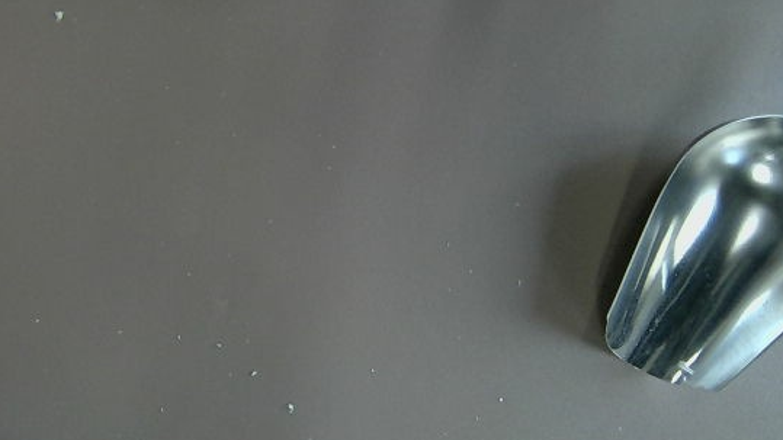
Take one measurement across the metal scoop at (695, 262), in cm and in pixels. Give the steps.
Actual size ≈ 12.6 cm
Edge pixels: (695, 141), (695, 386)
Size in pixels = 386 - 141 = 245 px
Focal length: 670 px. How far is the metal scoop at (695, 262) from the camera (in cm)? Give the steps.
Distance = focal length · actual size / size in pixels = 670 · 12.6 / 245 = 34.5 cm
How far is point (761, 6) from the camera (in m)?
0.373
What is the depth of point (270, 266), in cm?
36.9
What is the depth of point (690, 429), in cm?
35.8
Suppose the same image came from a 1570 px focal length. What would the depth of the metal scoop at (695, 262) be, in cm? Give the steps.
Distance = focal length · actual size / size in pixels = 1570 · 12.6 / 245 = 80.7 cm
